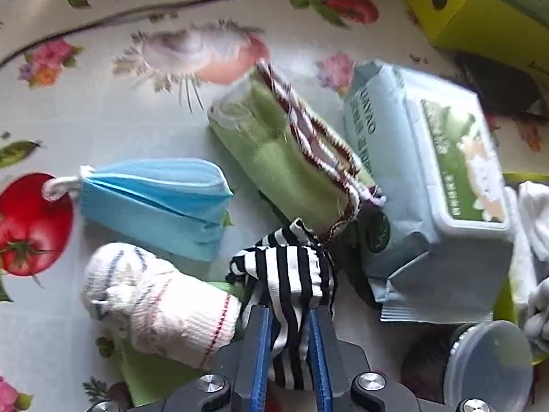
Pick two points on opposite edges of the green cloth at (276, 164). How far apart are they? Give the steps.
True span ≈ 3.4 cm
Edge pixels: (253, 182), (299, 147)
Span in the image = sqrt((299 - 253)^2 + (182 - 147)^2) = 58 px
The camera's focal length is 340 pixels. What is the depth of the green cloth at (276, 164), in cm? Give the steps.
Distance = focal length * true span / span in the image = 340 * 3.4 / 58 = 19.9 cm
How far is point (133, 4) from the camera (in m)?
0.235
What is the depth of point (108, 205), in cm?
16.9
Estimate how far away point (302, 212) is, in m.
0.189
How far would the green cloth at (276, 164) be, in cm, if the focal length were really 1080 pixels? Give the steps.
Distance = focal length * true span / span in the image = 1080 * 3.4 / 58 = 63.3 cm
